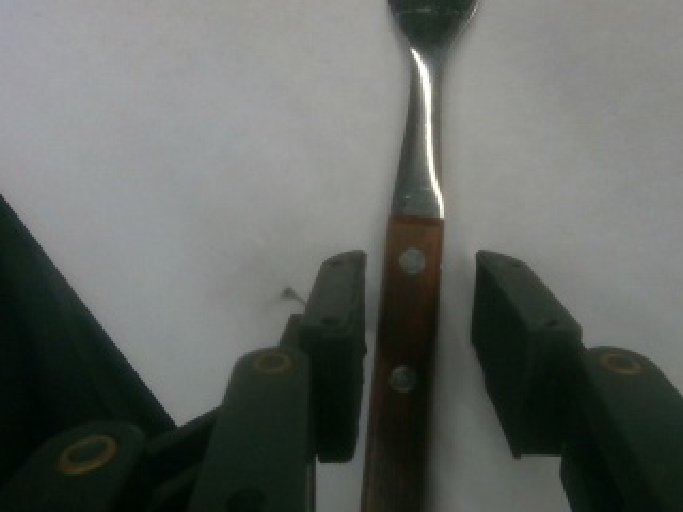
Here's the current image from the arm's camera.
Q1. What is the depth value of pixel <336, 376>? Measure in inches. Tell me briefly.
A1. Estimated at 2.8 inches.

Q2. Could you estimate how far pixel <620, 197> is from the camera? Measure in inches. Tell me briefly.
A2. Depth: 4.2 inches.

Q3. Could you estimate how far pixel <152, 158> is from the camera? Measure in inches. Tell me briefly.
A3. It's 5.0 inches away.

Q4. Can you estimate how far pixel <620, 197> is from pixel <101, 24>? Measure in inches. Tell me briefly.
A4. ~5.6 inches

